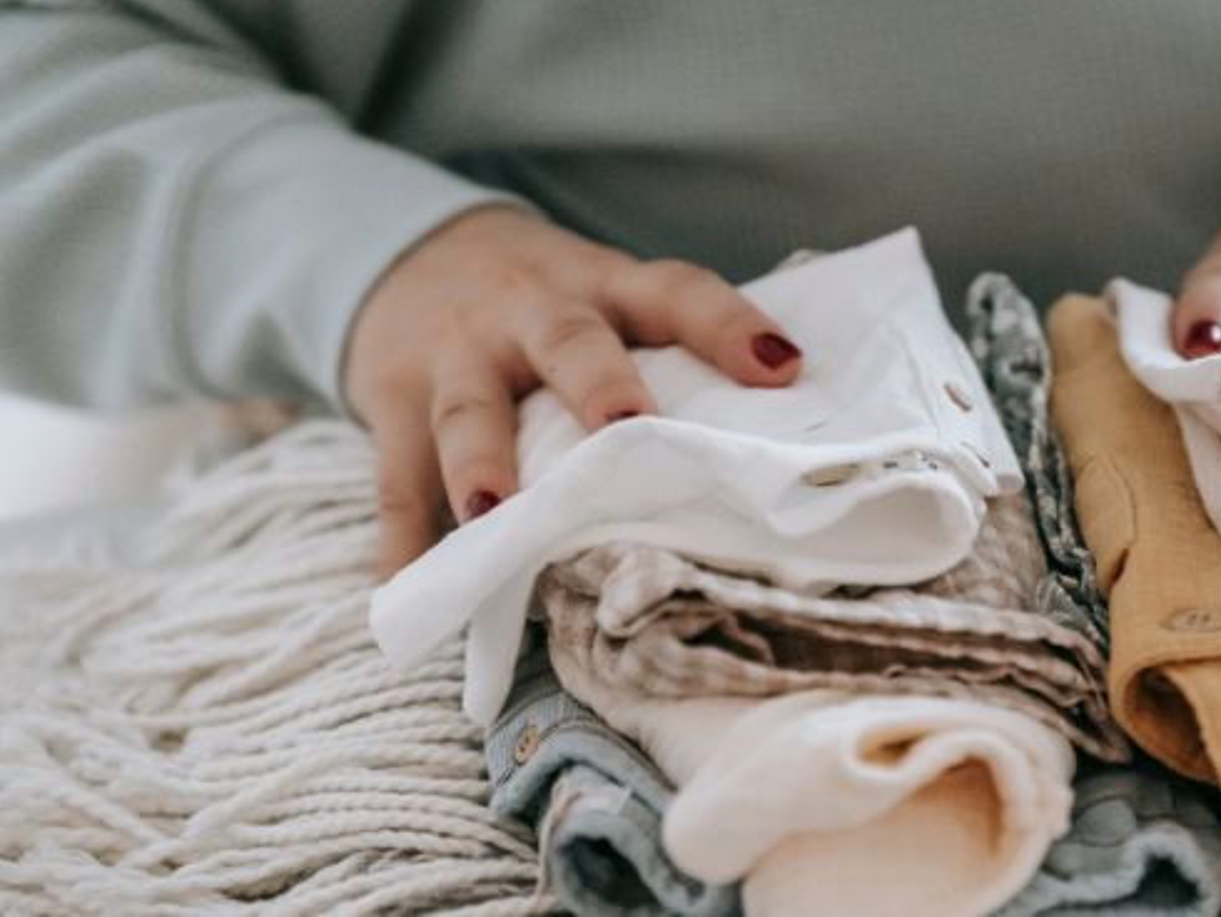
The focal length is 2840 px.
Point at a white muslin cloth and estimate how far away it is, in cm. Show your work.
Location: (741, 469)
Endpoints: (372, 619), (975, 370)
Size in pixels = √((975 − 372)² + (619 − 370)²) = 652 px
Physical size ≈ 16.8 cm
Depth = focal length × physical size / size in pixels = 2840 × 16.8 / 652 = 73.2 cm
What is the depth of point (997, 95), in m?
0.96
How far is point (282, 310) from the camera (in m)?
0.93
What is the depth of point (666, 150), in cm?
97.2
